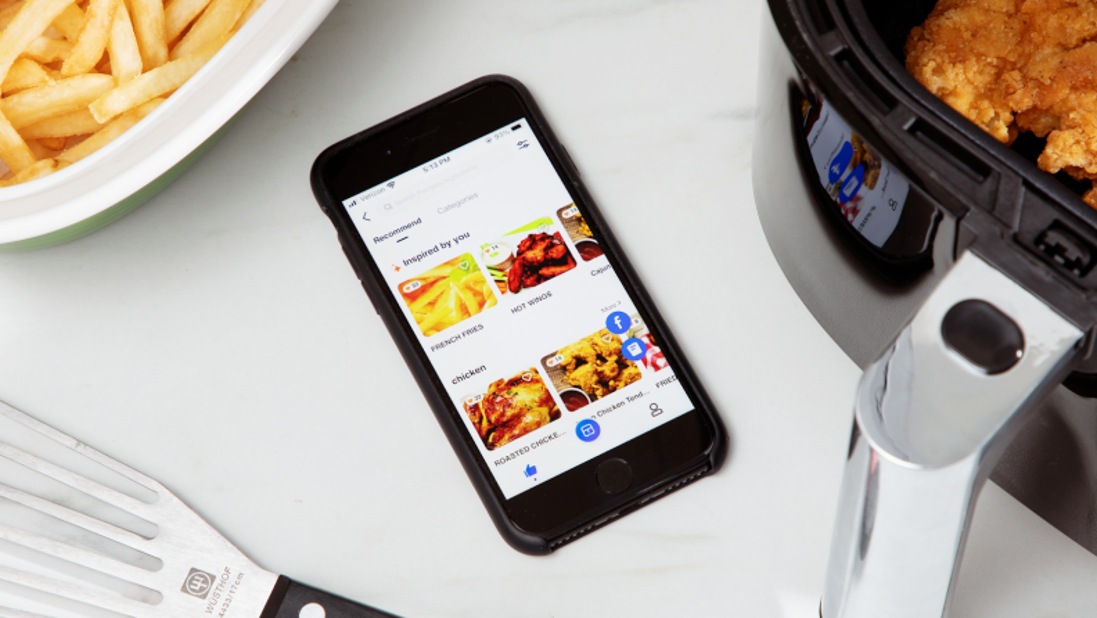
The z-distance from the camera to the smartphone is 14.6 in.
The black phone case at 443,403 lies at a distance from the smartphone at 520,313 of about 1.5 in.
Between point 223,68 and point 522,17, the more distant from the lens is point 522,17.
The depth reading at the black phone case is 14.2 in.
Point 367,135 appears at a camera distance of 15.2 in.
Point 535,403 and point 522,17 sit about 5.4 in from each other.
